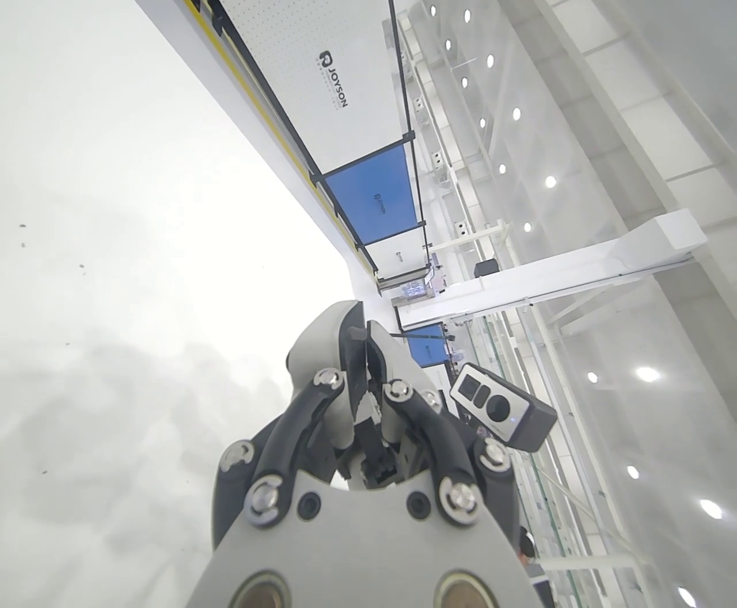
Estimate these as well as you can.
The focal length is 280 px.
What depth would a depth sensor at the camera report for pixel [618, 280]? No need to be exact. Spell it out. three hundred ten centimetres
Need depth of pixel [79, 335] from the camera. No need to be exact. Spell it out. fifteen centimetres
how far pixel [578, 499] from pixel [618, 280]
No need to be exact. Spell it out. four hundred twenty-nine centimetres
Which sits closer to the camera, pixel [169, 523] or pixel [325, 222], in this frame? pixel [169, 523]
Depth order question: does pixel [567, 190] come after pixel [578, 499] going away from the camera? no
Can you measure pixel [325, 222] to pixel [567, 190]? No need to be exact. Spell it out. three hundred ninety-one centimetres
